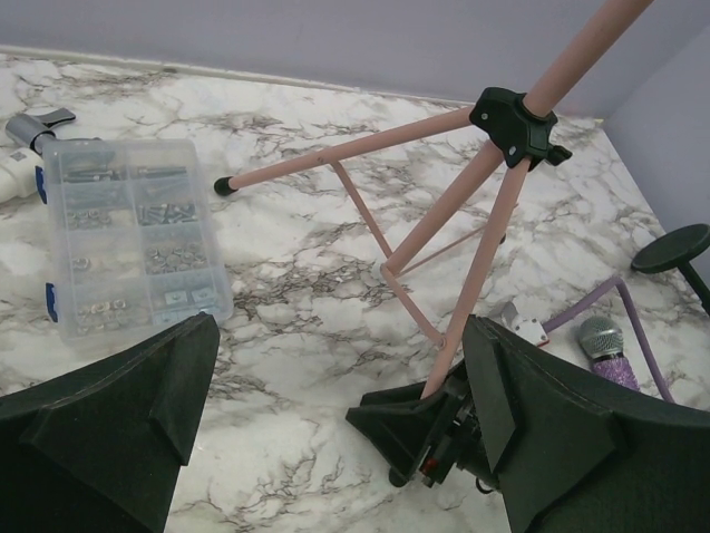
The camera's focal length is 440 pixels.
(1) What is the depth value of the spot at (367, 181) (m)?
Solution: Around 0.580 m.
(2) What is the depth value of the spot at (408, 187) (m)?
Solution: Around 0.600 m.
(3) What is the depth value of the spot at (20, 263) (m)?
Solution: Around 0.388 m.
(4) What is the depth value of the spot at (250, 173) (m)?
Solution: Around 0.452 m.
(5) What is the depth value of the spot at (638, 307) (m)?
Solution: Around 0.649 m.
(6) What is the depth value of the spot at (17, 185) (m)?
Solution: Around 0.392 m.
